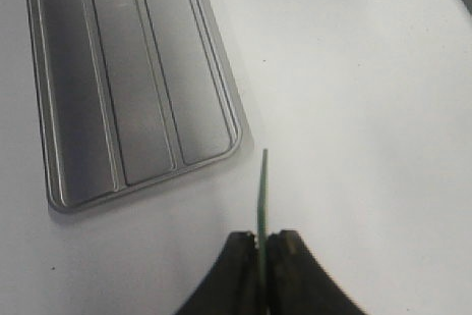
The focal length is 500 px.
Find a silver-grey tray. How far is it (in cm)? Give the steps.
Location: (136, 88)
Opposite edges: (38, 94), (217, 35)
Size in pixels = √((217 − 38)² + (94 − 35)²) = 188 px
True size ≈ 14.8 cm
Depth = focal length × true size ÷ size in pixels = 500 × 14.8 ÷ 188 = 39.4 cm
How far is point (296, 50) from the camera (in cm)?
37.6
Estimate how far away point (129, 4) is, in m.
0.422
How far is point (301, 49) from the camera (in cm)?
37.6
